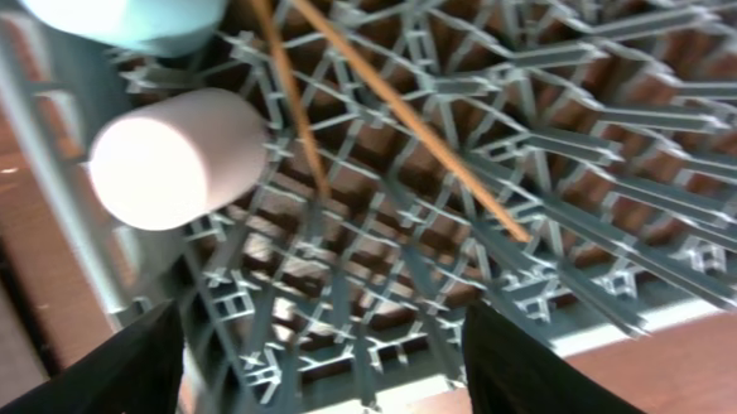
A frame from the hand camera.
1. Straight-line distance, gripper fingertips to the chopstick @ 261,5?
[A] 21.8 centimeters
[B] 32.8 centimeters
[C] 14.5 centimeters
A
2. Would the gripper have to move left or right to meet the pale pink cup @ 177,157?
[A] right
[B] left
B
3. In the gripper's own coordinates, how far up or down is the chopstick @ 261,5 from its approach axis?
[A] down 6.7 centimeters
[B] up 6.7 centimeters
B
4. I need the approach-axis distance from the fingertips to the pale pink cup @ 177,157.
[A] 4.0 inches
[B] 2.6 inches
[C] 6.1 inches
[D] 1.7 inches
A
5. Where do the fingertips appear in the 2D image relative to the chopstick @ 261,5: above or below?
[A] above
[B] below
B
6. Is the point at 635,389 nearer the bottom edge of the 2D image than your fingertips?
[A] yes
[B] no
A
